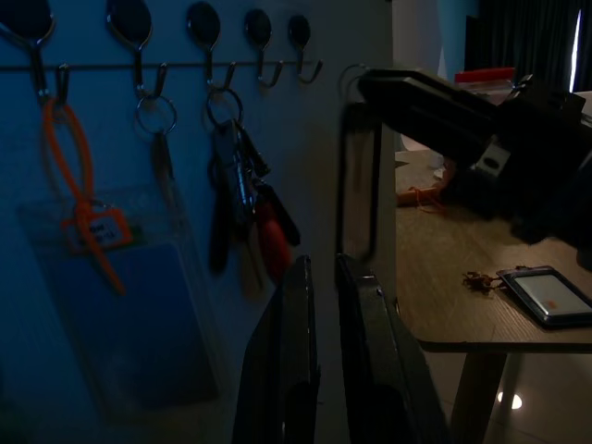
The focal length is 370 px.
Tell me the distance from the camera to point <545, 317>. Use a full sentence. Measured from the camera, point <545, 317> is 0.40 m away.
Is point <455, 279> set back farther from the camera than point <424, 229>? no
Depth of point <300, 331> from the viewer? Use a full sentence. The range from the camera to point <300, 331> is 0.08 m.
How far away from the viewer does point <459, 335> sit? Use a full sentence. The camera is separated from point <459, 335> by 0.40 m.
